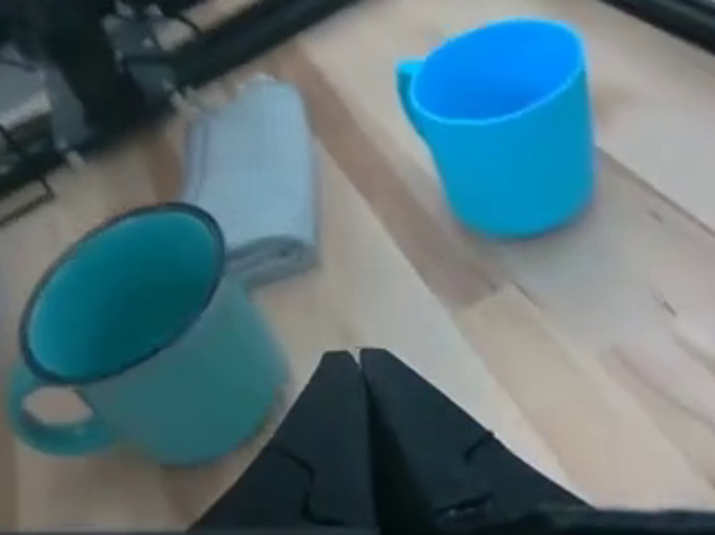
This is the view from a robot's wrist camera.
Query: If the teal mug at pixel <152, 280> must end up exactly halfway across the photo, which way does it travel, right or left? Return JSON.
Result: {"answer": "right"}
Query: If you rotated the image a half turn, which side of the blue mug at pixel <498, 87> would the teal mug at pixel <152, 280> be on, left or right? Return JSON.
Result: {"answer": "right"}
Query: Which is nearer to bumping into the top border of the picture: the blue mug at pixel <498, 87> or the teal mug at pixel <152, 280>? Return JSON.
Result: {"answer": "the blue mug"}
